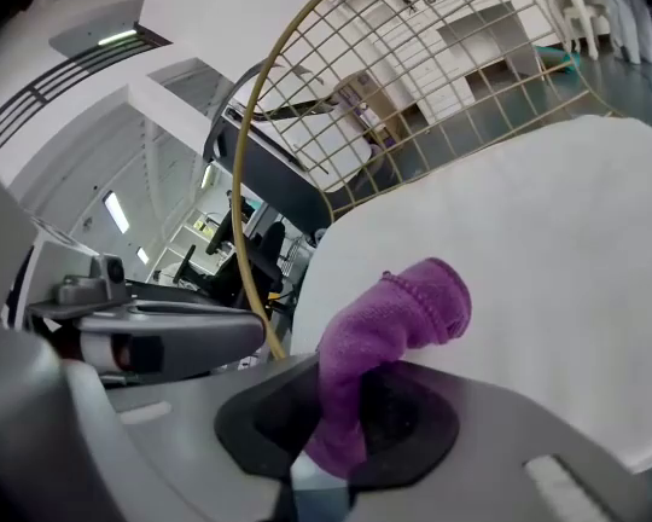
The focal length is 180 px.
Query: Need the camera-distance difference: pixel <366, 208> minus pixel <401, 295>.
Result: ~16.9 centimeters
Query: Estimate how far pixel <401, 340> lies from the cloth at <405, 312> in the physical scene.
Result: ~1.4 centimeters
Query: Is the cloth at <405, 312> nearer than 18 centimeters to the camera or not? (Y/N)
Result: Y
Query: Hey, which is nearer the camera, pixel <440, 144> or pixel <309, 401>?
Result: Pixel <309, 401>
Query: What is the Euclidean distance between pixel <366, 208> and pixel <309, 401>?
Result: ~23.3 centimeters
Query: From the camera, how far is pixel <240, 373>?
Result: ~6.7 centimeters
